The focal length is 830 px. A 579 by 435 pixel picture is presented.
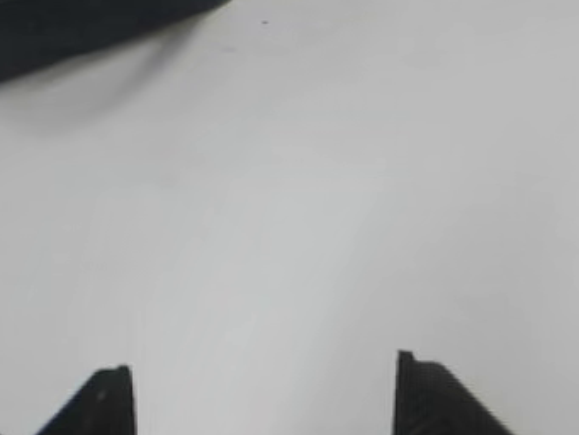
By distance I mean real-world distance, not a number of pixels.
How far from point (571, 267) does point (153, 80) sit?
9.21 inches

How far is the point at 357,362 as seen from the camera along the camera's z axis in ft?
1.19

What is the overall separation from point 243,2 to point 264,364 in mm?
230

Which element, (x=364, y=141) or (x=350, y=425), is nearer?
(x=350, y=425)

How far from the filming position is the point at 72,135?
0.42 m

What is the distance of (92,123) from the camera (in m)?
0.43

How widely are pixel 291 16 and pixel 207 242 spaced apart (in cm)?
16.3

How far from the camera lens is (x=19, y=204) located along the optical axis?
1.282ft

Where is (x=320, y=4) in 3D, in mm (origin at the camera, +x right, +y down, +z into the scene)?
(18, -124, 493)

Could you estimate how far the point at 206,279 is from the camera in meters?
0.38

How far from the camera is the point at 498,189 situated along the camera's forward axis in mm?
424

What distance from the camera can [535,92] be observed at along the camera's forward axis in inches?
18.27

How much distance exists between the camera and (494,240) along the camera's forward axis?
0.41m

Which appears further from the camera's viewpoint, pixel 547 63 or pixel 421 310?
pixel 547 63

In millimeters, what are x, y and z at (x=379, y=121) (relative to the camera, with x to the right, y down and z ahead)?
(48, -51, 445)

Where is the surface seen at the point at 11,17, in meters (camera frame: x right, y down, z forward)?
(-0.128, -0.091, 0.385)

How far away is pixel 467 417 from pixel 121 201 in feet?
1.05

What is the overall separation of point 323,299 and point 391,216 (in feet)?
0.20

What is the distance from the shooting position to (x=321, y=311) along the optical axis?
0.38 m

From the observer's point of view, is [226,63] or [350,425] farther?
[226,63]

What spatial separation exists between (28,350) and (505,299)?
8.46 inches
